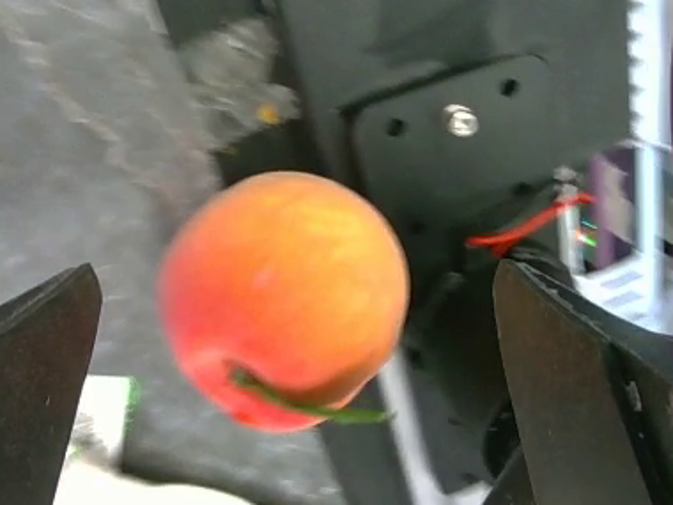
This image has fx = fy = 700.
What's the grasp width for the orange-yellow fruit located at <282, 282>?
7.2 centimeters
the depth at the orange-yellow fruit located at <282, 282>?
17.4 centimeters
